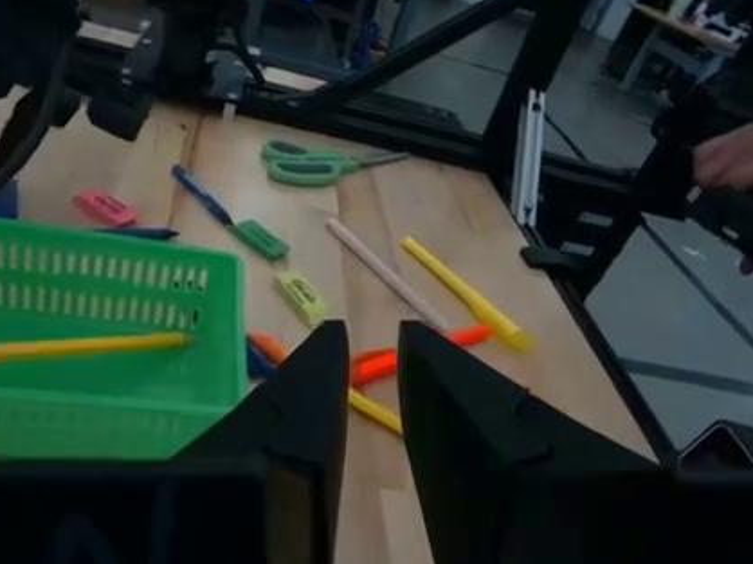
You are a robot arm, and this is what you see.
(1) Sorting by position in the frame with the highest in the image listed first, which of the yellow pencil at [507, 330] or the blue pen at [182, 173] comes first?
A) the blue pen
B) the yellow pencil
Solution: A
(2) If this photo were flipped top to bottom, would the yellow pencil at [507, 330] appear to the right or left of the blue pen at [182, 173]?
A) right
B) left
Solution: A
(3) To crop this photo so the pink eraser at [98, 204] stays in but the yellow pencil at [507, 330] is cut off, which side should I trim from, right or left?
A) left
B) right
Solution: B
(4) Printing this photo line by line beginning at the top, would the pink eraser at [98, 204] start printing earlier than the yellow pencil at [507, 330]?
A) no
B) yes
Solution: B
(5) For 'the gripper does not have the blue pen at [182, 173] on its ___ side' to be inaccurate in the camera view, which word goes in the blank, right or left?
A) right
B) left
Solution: B
